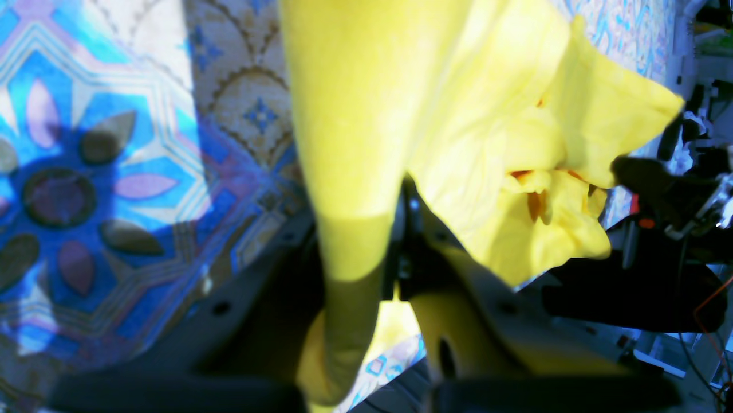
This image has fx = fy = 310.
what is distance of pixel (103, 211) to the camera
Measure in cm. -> 9.5 centimeters
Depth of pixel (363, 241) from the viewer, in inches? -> 3.5 inches
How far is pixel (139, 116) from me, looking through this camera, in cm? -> 9.5 centimeters
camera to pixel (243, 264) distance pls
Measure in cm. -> 12.7 centimeters
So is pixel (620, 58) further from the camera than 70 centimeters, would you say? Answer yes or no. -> no
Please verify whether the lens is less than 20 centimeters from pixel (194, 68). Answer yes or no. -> yes
